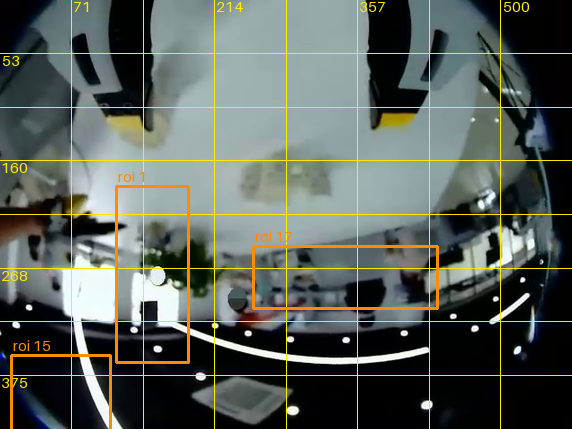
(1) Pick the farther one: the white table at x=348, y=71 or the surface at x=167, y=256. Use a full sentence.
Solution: Between the white table at x=348, y=71 and the surface at x=167, y=256, the greater distance from the camera belongs to the surface at x=167, y=256.
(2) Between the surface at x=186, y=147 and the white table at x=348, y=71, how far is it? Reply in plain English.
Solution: Straight-line distance, the white table at x=348, y=71 to the surface at x=186, y=147: 30.3 cm.
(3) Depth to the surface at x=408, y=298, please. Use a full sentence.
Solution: The camera sees the surface at x=408, y=298 at a depth of 196.1 cm.
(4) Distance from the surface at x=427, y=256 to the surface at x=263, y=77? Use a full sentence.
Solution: Measured point to point, the surface at x=263, y=77 and the surface at x=427, y=256 are 210.8 cm apart.
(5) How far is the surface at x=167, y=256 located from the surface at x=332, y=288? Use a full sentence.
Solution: Taking depth into account, the surface at x=167, y=256 and the surface at x=332, y=288 are 484.2 cm apart.
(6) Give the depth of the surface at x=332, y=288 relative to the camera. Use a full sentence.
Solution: The surface at x=332, y=288 is at a depth of 459.1 cm.
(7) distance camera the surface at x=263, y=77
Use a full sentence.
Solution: Along the camera's viewing axis, the surface at x=263, y=77 is 20.6 cm out.
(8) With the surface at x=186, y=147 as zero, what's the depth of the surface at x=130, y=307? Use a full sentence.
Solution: The range offset of the surface at x=130, y=307 beyond the surface at x=186, y=147 is 363.6 cm.
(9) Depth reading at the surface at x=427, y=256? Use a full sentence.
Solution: The camera is separated from the surface at x=427, y=256 by 137.1 cm.
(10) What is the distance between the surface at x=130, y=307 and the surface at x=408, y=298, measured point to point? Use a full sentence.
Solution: Between the surface at x=130, y=307 and the surface at x=408, y=298, the distance is 654.5 cm.
